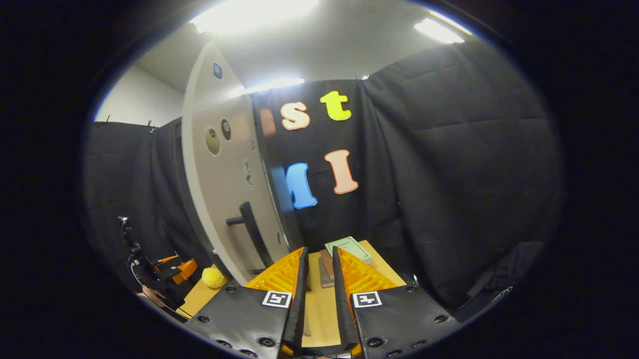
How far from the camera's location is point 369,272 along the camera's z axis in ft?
0.28

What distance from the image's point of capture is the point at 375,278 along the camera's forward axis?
7.7 cm

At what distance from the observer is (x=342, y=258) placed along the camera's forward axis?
0.11 meters

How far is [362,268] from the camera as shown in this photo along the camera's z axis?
9.2cm

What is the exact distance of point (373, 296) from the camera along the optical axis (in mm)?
55
